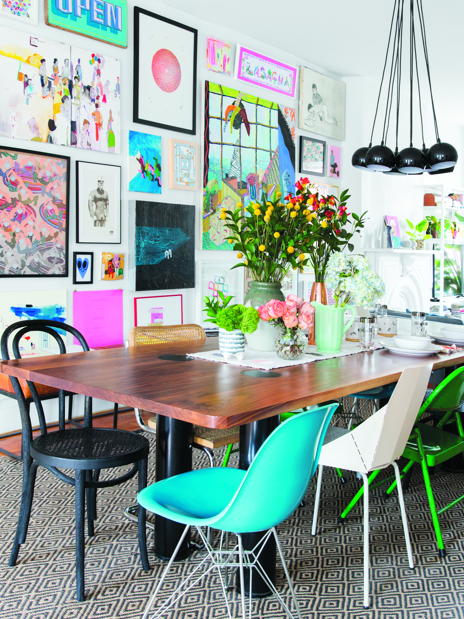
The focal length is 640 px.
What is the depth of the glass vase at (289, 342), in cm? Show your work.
Endpoints: (274, 342), (307, 342)
True size ≈ 13.9 cm
Size in pixels = 307 − 274 = 33 px
Distance = focal length × true size ÷ size in pixels = 640 × 13.9 ÷ 33 = 269.6 cm
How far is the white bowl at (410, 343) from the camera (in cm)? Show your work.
Endpoints: (394, 340), (432, 344)
True size ≈ 18.4 cm
Size in pixels = √((432 − 394)² + (344 − 340)²) = 38 px
Distance = focal length × true size ÷ size in pixels = 640 × 18.4 ÷ 38 = 309.9 cm
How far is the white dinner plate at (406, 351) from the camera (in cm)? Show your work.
Endpoints: (380, 342), (443, 349)
True size ≈ 30.1 cm
Size in pixels = √((443 − 380)² + (349 − 342)²) = 63 px
Distance = focal length × true size ÷ size in pixels = 640 × 30.1 ÷ 63 = 305.8 cm
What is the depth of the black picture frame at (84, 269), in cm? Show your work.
Endpoints: (83, 251), (83, 284)
True size ≈ 22.7 cm
Size in pixels = 284 − 251 = 33 px
Distance = focal length × true size ÷ size in pixels = 640 × 22.7 ÷ 33 = 440.2 cm
